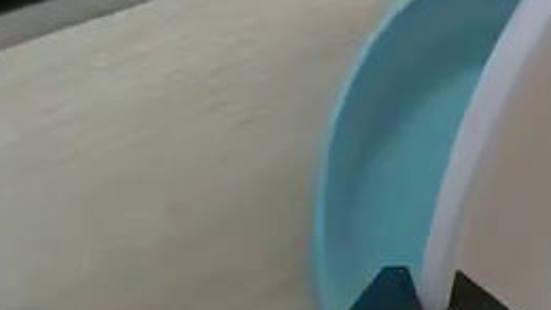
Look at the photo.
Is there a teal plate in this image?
Yes
